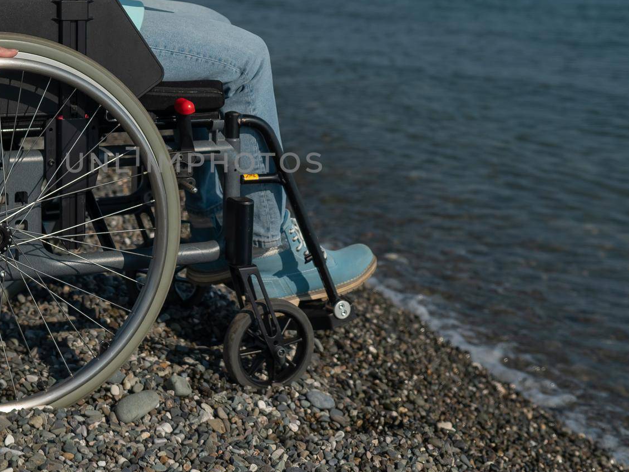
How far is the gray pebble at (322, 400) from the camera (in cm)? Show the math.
Opposite edges: (305, 395), (335, 405)
True size: about 10.3 cm
Size in the image = sqrt((335 - 305)^2 + (405 - 395)^2) = 32 px
Focal length: about 850 px
Depth = focal length * true size / size in the image = 850 * 10.3 / 32 = 273.6 cm
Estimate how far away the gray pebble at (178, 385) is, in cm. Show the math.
Opposite edges: (165, 385), (190, 385)
True size: about 7.8 cm
Size in the image = 190 - 165 = 25 px
Depth = focal length * true size / size in the image = 850 * 7.8 / 25 = 265.2 cm
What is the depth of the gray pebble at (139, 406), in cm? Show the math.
Opposite edges: (116, 416), (157, 393)
True size: about 14.3 cm
Size in the image = sqrt((157 - 116)^2 + (416 - 393)^2) = 47 px
Depth = focal length * true size / size in the image = 850 * 14.3 / 47 = 258.6 cm
